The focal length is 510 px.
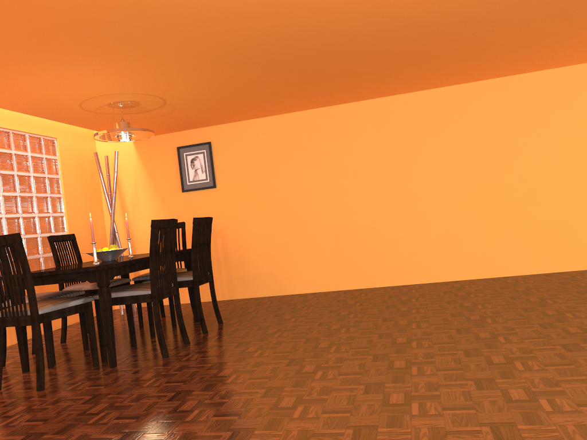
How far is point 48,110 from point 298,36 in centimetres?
204

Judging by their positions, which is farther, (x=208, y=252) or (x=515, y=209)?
(x=515, y=209)

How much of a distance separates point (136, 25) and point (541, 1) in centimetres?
212

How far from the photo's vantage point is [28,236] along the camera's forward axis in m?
4.24

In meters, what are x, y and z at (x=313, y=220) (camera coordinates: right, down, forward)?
(0.19, 0.00, 4.78)

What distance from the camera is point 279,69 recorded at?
11.2ft

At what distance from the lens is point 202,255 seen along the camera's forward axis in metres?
3.64

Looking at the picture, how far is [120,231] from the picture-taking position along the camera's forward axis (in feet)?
17.2

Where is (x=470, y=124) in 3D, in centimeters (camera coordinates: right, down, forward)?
(155, -83, 444)

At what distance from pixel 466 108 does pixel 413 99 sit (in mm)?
469

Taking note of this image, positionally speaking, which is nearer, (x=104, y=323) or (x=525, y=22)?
(x=104, y=323)

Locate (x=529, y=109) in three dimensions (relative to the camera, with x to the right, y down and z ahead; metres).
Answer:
(2.01, -0.94, 4.33)

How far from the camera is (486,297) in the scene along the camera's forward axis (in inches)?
141

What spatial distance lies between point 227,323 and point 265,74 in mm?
1812

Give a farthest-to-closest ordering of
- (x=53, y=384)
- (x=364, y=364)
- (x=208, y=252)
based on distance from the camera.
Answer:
1. (x=208, y=252)
2. (x=53, y=384)
3. (x=364, y=364)

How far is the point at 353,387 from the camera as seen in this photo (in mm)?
2057

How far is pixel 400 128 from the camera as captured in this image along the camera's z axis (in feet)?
15.0

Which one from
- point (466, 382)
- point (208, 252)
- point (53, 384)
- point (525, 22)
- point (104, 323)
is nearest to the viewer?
point (466, 382)

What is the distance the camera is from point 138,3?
7.24ft

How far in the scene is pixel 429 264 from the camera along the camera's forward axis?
14.9 feet

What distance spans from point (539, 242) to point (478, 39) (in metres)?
1.95

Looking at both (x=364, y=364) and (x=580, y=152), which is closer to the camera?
(x=364, y=364)

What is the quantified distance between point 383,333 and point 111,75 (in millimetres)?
2249
